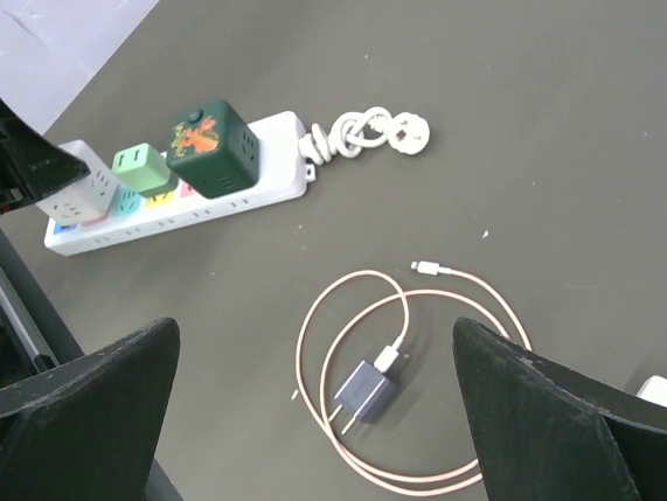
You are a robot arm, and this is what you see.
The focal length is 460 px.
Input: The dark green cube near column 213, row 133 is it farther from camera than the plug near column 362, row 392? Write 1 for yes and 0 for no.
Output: 1
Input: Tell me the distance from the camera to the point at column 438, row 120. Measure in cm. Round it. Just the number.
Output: 39
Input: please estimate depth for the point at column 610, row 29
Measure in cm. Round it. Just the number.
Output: 37
